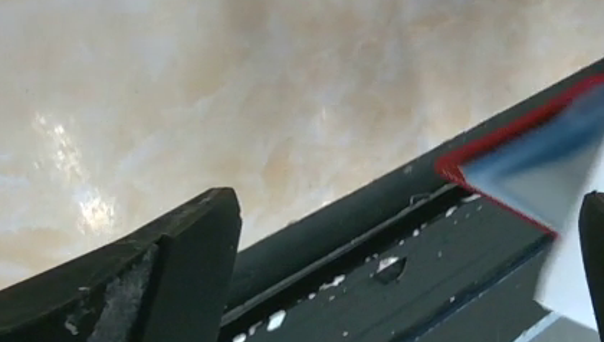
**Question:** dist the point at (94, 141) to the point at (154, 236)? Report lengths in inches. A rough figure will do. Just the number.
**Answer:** 5

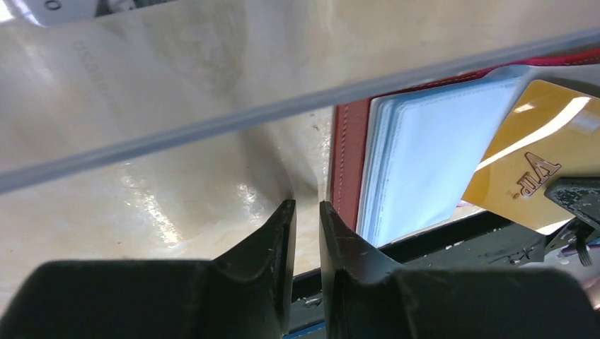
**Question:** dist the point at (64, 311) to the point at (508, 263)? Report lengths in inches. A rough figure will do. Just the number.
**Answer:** 15

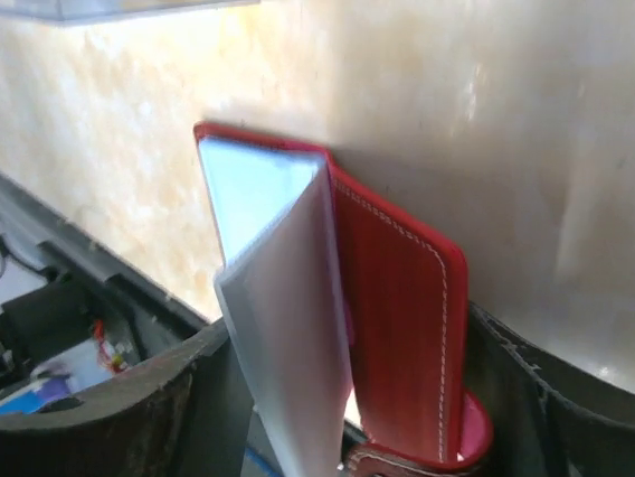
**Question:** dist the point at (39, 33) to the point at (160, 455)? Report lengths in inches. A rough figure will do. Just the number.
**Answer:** 13

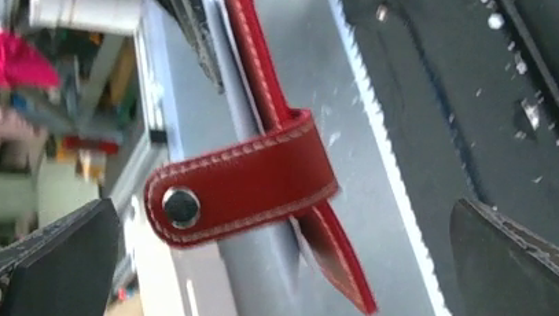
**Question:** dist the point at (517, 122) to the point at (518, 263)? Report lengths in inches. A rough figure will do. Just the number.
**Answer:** 10

